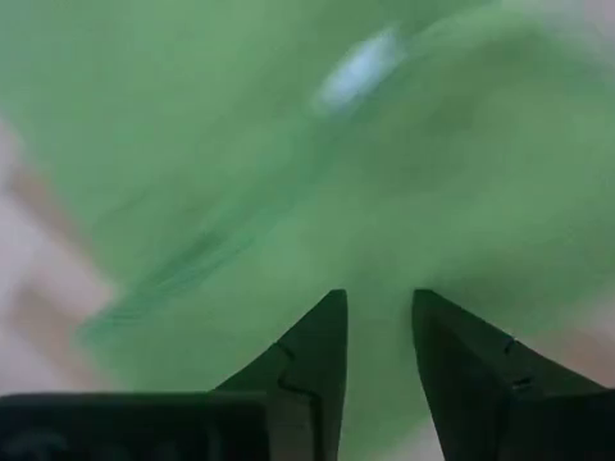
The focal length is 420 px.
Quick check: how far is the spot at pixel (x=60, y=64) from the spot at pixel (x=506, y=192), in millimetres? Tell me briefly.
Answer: Roughly 154 millimeters.
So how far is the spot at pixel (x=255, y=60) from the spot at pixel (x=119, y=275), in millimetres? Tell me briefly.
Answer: I get 87 millimeters.
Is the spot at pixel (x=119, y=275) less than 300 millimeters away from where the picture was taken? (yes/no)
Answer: Yes.
